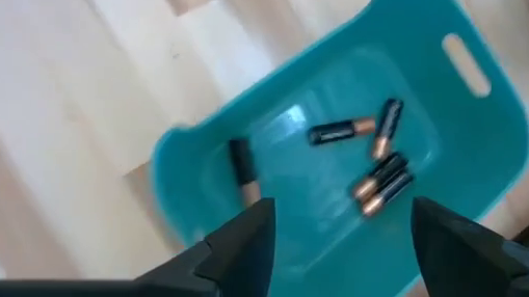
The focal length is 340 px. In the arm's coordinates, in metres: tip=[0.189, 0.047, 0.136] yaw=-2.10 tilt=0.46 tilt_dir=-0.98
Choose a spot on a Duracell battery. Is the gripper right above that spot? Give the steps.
Duracell battery: pixel (340, 131)
Spot straight below the gripper: (283, 191)
Gap right in the picture ~ 0.041 m
Gap up in the picture ~ 0.044 m
Picture right, in the arm's axes = (cos(yaw), sin(yaw)) = (cos(-2.10), sin(-2.10)) = (-0.505, -0.863)
Picture up, in the arm's axes = (-sin(yaw), cos(yaw)) = (0.863, -0.505)
Move = gap right * picture right + gap up * picture up = 0.041 * (-0.505, -0.863) + 0.044 * (0.863, -0.505) = (0.017, -0.058) m
Target = tip + move = (0.189, 0.047) + (0.017, -0.058) = (0.206, -0.011) m
Distance to move = sqrt(0.017**2 + (-0.058)**2) = 0.060 m
Lined up (within 0.02 m)? 0.060 >= 0.02, so no
